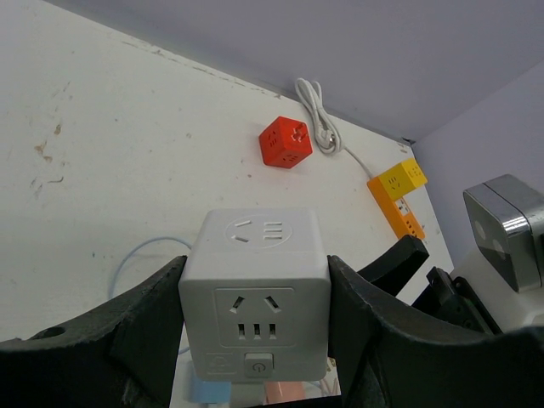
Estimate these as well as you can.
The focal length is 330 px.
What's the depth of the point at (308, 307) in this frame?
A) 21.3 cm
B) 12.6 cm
B
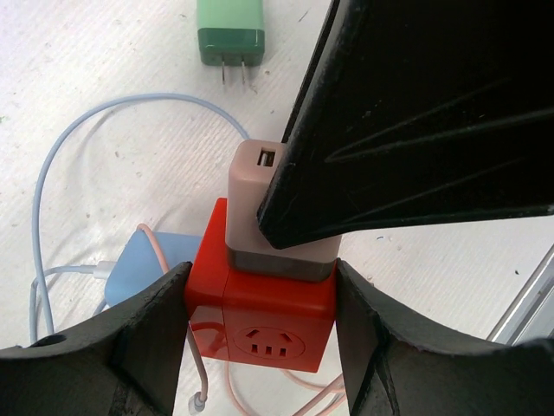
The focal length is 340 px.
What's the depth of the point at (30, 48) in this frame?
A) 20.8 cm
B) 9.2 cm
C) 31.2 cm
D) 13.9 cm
A
